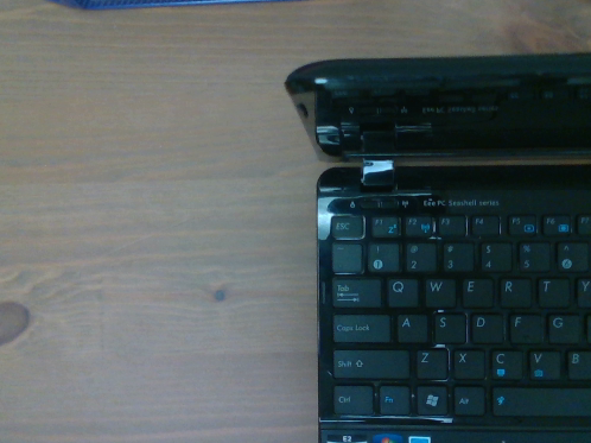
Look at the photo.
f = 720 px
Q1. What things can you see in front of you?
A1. An open black laptop, a wooden surface and part of a blue object.

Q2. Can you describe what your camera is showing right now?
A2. A small black laptop sits open on a wooden surface, seen from above and partly cut off by the right side of the view, with a bit of something blue at the top edge.

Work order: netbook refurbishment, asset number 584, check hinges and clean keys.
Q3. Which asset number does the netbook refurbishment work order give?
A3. Asset number 584.

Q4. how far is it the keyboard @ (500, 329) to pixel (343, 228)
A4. Going straight from the keyboard @ (500, 329) to pixel (343, 228) covers 0.082 m.

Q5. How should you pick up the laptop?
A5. Close the lid gently, then lift it by its base.

